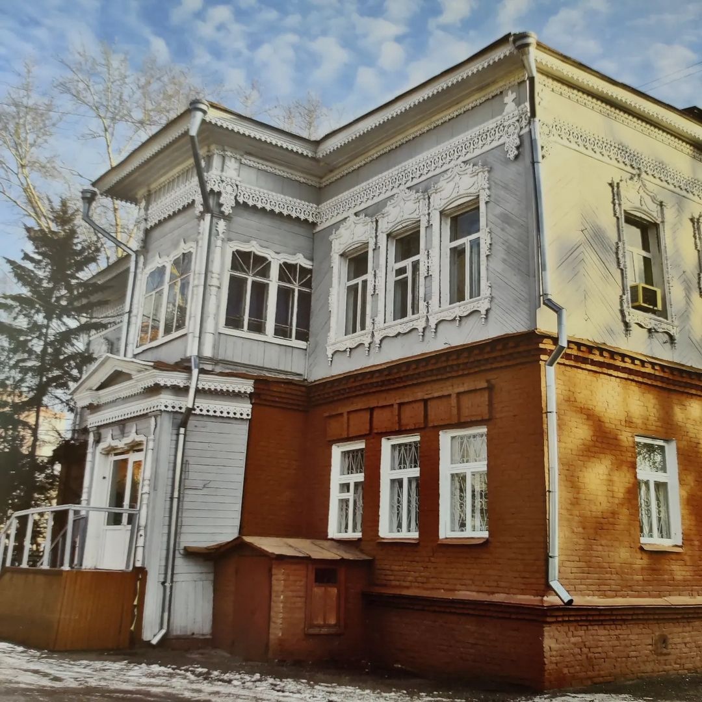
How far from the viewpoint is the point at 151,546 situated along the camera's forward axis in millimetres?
11383

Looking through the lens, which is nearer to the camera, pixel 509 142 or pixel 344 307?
pixel 509 142

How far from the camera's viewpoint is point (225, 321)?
1294 cm

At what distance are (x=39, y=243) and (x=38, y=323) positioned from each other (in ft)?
7.46

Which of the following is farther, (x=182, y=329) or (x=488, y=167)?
(x=182, y=329)

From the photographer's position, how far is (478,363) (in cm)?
1018

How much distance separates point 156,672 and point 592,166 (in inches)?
349

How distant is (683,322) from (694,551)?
3.32 metres

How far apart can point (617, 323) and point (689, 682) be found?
4558 millimetres

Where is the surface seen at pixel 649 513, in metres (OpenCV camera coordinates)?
(4.01, 2.19, 10.27)

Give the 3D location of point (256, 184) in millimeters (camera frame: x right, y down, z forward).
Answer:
(-1678, -2947, 13555)

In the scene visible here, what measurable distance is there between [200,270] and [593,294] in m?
6.34

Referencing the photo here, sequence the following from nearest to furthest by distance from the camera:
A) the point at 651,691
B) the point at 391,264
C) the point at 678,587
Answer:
the point at 651,691 → the point at 678,587 → the point at 391,264

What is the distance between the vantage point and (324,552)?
10.6 m

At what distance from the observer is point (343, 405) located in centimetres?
1241

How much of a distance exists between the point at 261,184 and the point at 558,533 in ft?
26.3

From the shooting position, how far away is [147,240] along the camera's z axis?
1488 centimetres

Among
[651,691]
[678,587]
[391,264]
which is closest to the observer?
[651,691]

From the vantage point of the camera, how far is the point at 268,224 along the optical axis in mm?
13656

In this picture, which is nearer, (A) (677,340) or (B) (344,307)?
(A) (677,340)

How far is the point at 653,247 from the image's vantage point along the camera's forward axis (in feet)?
38.2

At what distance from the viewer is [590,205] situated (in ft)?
35.0

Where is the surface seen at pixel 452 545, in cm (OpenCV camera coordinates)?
(131, 252, 993)
